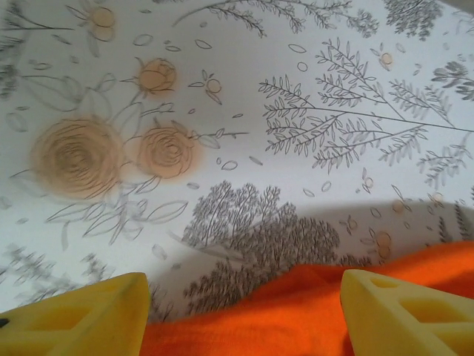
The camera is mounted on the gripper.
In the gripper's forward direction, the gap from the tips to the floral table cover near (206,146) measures 8 centimeters.
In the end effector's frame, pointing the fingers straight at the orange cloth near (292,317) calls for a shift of 2 centimeters to the right and 4 centimeters down.
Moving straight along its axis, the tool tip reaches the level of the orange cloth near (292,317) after 2 centimeters.
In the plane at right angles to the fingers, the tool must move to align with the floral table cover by 2 centimeters to the left and 2 centimeters up.
